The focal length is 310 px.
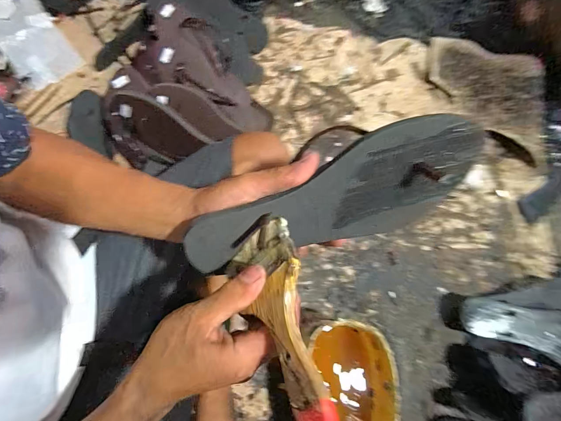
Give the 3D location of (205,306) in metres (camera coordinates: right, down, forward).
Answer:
(-0.059, 0.074, 0.234)

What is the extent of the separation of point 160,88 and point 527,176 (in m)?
0.78

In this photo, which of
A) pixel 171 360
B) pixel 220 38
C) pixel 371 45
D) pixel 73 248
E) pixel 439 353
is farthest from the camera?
pixel 371 45

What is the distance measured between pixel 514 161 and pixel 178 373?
0.81m

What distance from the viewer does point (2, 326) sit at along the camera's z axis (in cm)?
22.2

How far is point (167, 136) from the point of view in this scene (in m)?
0.52

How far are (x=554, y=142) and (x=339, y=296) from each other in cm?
62.9

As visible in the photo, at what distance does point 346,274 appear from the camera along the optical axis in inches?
23.44

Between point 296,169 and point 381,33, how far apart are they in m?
0.74

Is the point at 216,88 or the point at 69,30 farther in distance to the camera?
the point at 69,30

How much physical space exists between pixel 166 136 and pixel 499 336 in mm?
658

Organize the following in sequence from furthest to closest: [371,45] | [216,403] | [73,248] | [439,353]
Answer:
[371,45] → [439,353] → [216,403] → [73,248]

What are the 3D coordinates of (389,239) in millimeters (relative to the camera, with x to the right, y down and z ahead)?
(216, 60, 639)

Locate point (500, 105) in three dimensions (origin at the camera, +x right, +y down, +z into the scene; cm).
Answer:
(49.5, -23.5, 75.3)

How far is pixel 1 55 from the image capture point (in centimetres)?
62.6

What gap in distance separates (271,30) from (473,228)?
640mm

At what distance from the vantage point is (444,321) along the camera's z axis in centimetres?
59.5

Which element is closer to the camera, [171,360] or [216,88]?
[171,360]

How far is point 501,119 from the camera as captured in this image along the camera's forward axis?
74.2 centimetres

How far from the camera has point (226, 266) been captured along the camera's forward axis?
0.28m

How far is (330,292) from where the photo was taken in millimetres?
585

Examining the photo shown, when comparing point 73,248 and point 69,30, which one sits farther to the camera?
point 69,30

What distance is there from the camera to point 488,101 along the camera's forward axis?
0.76 meters
